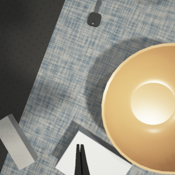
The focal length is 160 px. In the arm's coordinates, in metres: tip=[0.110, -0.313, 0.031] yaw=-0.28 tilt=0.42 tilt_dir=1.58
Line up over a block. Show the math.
Block: pixel (15, 142)
Going straight down, the gripper lands at: (84, 112)
Error right in the image ≈ -0.100 m
Error up in the image ≈ -0.049 m
Image right, in the arm's axes = (cos(yaw), sin(yaw)) = (cos(-0.28), sin(-0.28)) = (0.961, -0.276)
Image up, in the arm's axes = (-sin(yaw), cos(yaw)) = (0.276, 0.961)
Move = error right × image right + error up × image up = -0.100 × (0.961, -0.276) + (-0.049) × (0.276, 0.961) = (-0.110, -0.019) m
New position = tip + move = (0.110, -0.313) + (-0.110, -0.019) = (0.000, -0.332) m
Length of the move = √((-0.110)² + (-0.019)²) = 0.112 m
Already lined up (within 0.02 m)? 0.112 ≥ 0.02, so no
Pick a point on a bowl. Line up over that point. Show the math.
Bowl: pixel (149, 108)
Going straight down, the gripper lands at: (84, 112)
Error right in the image ≈ 0.093 m
Error up in the image ≈ 0.011 m
Image right, in the arm's axes = (cos(yaw), sin(yaw)) = (cos(-0.28), sin(-0.28)) = (0.961, -0.276)
Image up, in the arm's axes = (-sin(yaw), cos(yaw)) = (0.276, 0.961)
Move = error right × image right + error up × image up = 0.093 × (0.961, -0.276) + 0.011 × (0.276, 0.961) = (0.092, -0.015) m
New position = tip + move = (0.110, -0.313) + (0.092, -0.015) = (0.202, -0.328) m
Length of the move = √(0.092² + (-0.015)²) = 0.093 m
Already lined up (within 0.02 m)? 0.093 ≥ 0.02, so no
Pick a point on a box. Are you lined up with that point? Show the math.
Box: pixel (95, 155)
Going straight down, the gripper lands at: (84, 112)
Error right in the image ≈ 0.019 m
Error up in the image ≈ -0.053 m
Image right, in the arm's axes = (cos(yaw), sin(yaw)) = (cos(-0.28), sin(-0.28)) = (0.961, -0.276)
Image up, in the arm's axes = (-sin(yaw), cos(yaw)) = (0.276, 0.961)
Move = error right × image right + error up × image up = 0.019 × (0.961, -0.276) + (-0.053) × (0.276, 0.961) = (0.004, -0.056) m
New position = tip + move = (0.110, -0.313) + (0.004, -0.056) = (0.114, -0.369) m
Length of the move = √(0.004² + (-0.056)²) = 0.056 m
Lined up (within 0.02 m)? 0.056 ≥ 0.02, so no
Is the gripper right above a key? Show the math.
Key: pixel (95, 16)
Going straight down, the gripper lands at: (84, 112)
Error right in the image ≈ 0.010 m
Error up in the image ≈ 0.141 m
Image right, in the arm's axes = (cos(yaw), sin(yaw)) = (cos(-0.28), sin(-0.28)) = (0.961, -0.276)
Image up, in the arm's axes = (-sin(yaw), cos(yaw)) = (0.276, 0.961)
Move = error right × image right + error up × image up = 0.010 × (0.961, -0.276) + 0.141 × (0.276, 0.961) = (0.049, 0.133) m
New position = tip + move = (0.110, -0.313) + (0.049, 0.133) = (0.159, -0.180) m
Length of the move = √(0.049² + 0.133²) = 0.142 m
Lined up (within 0.02 m)? 0.142 ≥ 0.02, so no
